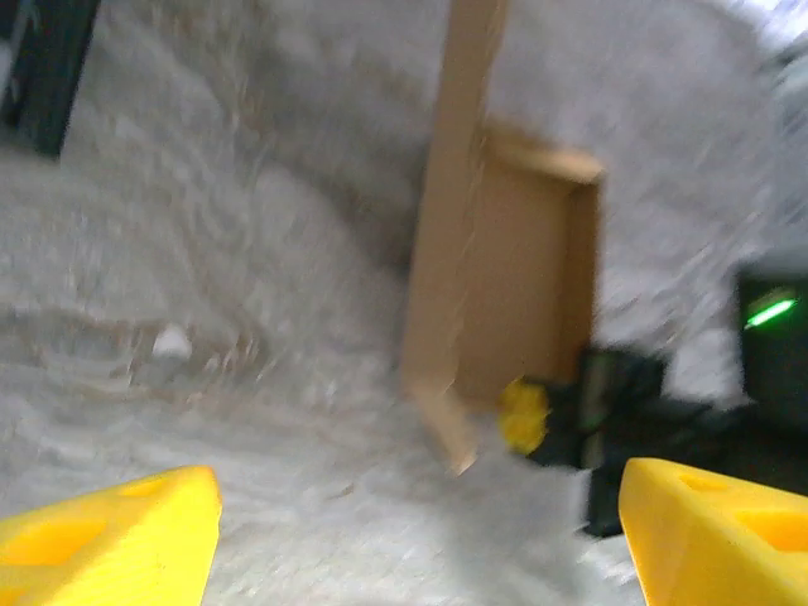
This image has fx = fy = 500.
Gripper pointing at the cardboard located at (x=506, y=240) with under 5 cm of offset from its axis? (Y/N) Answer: N.
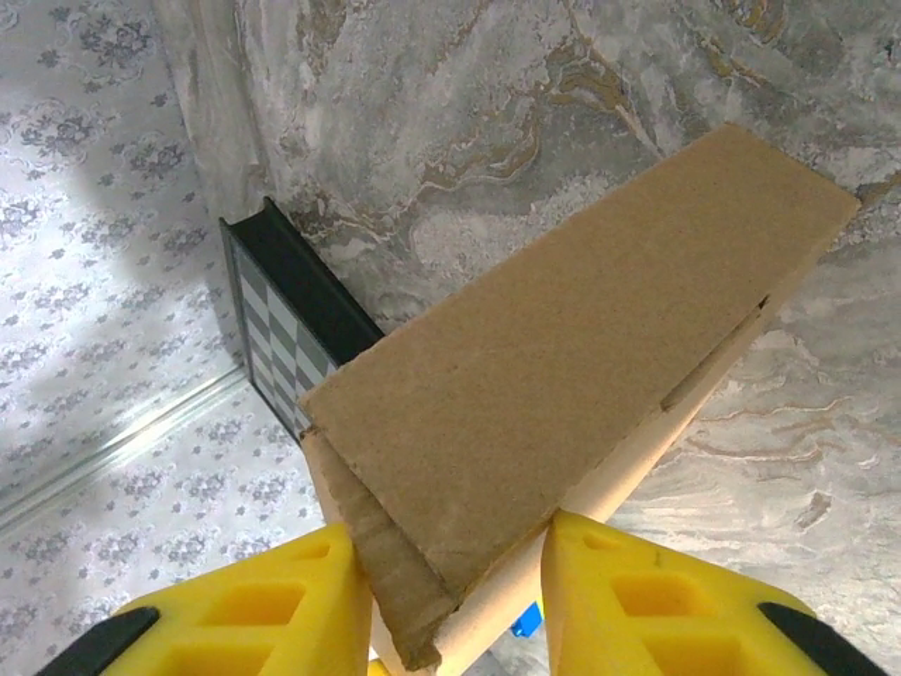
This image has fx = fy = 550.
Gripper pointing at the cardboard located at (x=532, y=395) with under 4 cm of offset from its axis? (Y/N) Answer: Y.
